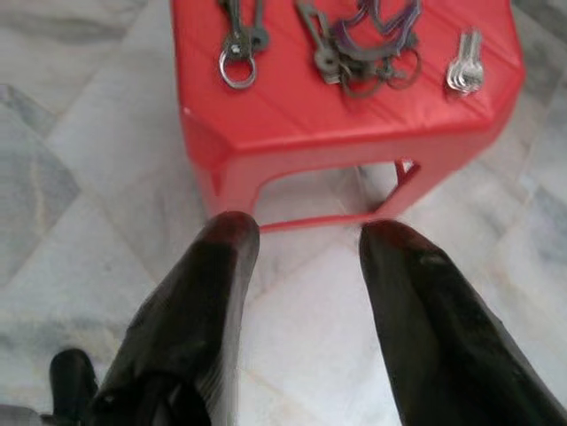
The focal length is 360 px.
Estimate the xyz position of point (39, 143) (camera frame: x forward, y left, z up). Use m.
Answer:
(0.683, 0.464, 0.125)

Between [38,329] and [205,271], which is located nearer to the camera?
[205,271]

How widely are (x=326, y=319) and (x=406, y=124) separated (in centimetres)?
47.2

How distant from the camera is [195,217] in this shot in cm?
67.1

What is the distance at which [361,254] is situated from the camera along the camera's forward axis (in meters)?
0.107

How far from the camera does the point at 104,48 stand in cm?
72.6

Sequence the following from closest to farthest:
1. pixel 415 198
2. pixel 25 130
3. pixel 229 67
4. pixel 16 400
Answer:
pixel 229 67 < pixel 415 198 < pixel 16 400 < pixel 25 130

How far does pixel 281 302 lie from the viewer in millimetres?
653

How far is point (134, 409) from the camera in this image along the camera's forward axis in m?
0.052

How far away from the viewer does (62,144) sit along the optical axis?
26.95 inches

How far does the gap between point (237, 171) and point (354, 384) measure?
515mm

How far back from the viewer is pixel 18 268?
25.22 inches

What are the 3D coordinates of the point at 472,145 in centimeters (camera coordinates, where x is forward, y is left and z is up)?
(30.9, -16.3, 5.4)

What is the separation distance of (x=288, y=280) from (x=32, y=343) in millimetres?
455

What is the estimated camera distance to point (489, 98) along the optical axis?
0.269m

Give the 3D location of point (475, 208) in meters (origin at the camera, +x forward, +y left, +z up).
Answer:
(0.719, -0.384, 0.002)

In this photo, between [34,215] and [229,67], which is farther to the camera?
[34,215]

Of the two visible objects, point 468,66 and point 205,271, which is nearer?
point 205,271

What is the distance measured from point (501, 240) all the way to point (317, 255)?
373 mm

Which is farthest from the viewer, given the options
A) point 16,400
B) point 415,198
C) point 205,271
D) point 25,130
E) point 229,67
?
point 25,130

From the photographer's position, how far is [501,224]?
71.8 cm

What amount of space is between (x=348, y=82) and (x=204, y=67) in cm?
10.4

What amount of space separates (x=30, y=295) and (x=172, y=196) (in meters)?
0.298
